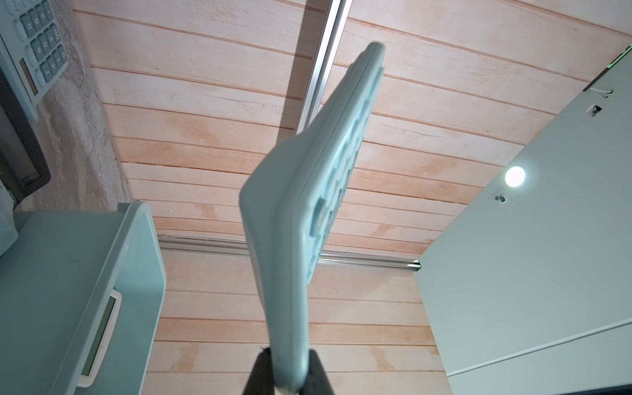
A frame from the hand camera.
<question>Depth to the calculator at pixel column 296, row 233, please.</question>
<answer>7.0 centimeters.</answer>
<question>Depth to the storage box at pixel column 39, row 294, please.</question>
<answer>18.9 centimeters.</answer>
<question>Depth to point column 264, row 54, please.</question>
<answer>45.9 centimeters.</answer>
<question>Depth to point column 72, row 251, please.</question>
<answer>21.8 centimeters.</answer>
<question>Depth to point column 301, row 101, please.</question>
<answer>53.4 centimeters.</answer>
